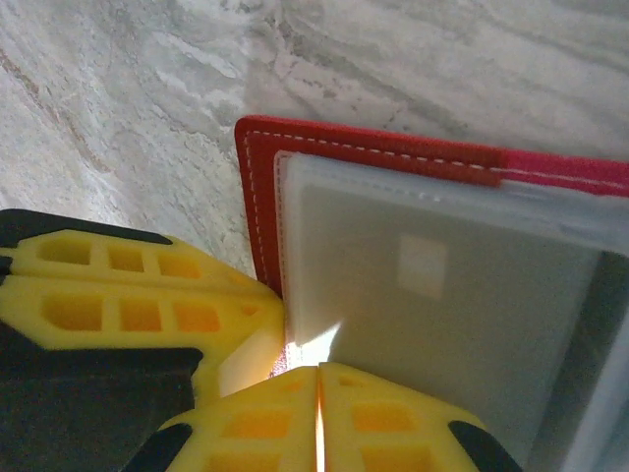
[INFO] the top sleeve near (432, 295) depth estimate: 7.0 cm
[INFO] pixel (377, 278) depth estimate: 7.6 cm
[INFO] pixel (432, 47) depth estimate: 6.3 cm
[INFO] pixel (249, 29) depth estimate: 8.5 cm
[INFO] pixel (389, 394) depth estimate: 7.3 cm
[INFO] pixel (405, 121) depth estimate: 7.1 cm
[INFO] camera range to pixel (54, 134): 17.0 cm
